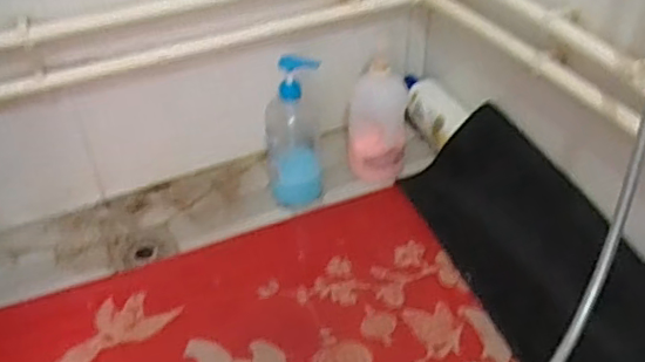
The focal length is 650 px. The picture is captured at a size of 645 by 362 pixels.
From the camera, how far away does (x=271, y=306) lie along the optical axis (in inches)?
37.64

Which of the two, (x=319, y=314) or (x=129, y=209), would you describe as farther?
(x=129, y=209)

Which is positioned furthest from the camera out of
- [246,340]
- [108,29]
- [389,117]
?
[389,117]

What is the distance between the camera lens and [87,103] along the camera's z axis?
1.052m

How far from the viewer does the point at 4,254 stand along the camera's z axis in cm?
104.6

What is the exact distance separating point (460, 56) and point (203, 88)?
0.463m

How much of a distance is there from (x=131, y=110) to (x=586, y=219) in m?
0.749

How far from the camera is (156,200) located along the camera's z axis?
1.145 metres

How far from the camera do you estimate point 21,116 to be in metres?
1.007

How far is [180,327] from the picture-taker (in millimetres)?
936

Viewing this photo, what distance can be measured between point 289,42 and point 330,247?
374 mm

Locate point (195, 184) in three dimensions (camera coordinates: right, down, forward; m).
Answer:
(-0.232, 0.006, 1.182)

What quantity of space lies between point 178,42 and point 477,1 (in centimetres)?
48.7

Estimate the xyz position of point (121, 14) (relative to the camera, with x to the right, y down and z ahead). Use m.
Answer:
(-0.315, -0.261, 1.017)

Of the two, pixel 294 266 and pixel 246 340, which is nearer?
pixel 246 340

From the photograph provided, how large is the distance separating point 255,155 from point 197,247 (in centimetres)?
25.0

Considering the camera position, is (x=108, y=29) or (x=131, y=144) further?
(x=131, y=144)

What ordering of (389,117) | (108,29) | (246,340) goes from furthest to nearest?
1. (389,117)
2. (108,29)
3. (246,340)

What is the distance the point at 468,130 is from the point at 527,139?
0.406 feet

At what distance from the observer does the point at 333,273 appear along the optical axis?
0.997m

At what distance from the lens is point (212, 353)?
89.3cm

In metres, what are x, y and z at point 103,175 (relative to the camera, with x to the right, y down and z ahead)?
(-0.383, -0.010, 1.134)

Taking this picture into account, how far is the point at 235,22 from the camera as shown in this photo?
111.7cm
